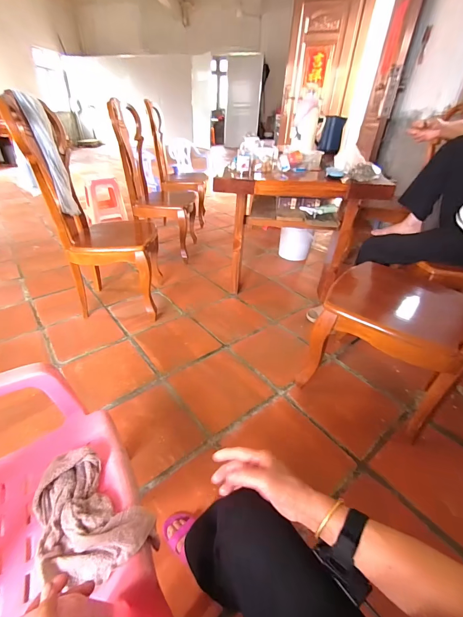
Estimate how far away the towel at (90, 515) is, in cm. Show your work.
Opposite edges: (82, 446), (82, 584)
Physical size ≈ 25.3 cm
Size in pixels = 584 - 446 = 138 px
Focal length ≈ 280 px
Depth = focal length · physical size / size in pixels = 280 · 25.3 / 138 = 51.3 cm
